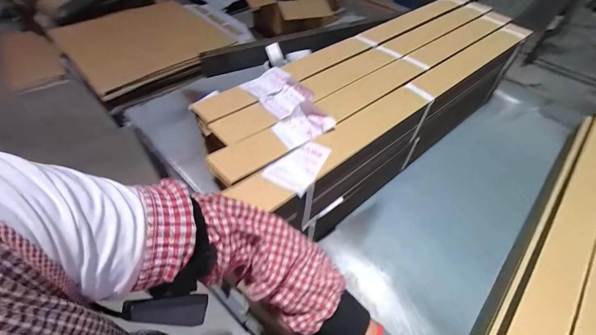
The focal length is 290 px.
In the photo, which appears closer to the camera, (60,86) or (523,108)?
(523,108)

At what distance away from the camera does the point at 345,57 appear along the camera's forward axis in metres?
0.72

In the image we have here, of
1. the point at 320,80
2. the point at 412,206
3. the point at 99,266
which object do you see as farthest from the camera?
the point at 412,206

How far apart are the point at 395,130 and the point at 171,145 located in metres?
0.79

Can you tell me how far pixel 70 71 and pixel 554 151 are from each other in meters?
2.77

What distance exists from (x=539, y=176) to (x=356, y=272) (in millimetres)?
649

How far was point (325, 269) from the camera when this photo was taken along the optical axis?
1.149 feet

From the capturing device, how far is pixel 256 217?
0.33m

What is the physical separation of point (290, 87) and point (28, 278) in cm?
53.5

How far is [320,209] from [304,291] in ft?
0.81

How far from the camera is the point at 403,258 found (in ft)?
2.17

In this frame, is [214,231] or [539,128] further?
[539,128]

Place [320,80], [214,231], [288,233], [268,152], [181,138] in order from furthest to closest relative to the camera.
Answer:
[181,138] → [320,80] → [268,152] → [288,233] → [214,231]

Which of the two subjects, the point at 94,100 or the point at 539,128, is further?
the point at 94,100

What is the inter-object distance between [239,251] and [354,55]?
0.60 meters

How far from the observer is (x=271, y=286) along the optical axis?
1.041 ft

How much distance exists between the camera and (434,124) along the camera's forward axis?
78.0 centimetres

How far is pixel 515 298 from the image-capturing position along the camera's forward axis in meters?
0.49

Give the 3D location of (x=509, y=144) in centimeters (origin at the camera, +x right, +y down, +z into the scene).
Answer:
(66.4, -7.2, 91.9)

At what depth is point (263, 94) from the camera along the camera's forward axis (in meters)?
0.60

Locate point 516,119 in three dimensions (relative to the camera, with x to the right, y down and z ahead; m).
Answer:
(0.769, -0.171, 1.030)

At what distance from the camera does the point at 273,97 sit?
61.4 cm

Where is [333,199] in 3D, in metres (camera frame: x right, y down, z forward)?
(0.071, 0.062, 0.576)
